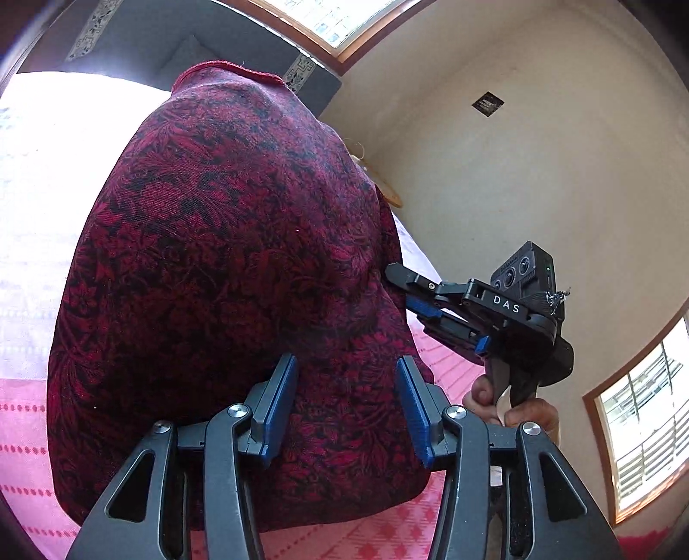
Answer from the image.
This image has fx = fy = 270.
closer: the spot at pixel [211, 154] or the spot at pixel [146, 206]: The spot at pixel [146, 206]
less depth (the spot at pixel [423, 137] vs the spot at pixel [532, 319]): The spot at pixel [532, 319]
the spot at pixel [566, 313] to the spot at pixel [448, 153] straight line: 1.218 m
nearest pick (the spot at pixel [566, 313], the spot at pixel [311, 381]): The spot at pixel [311, 381]
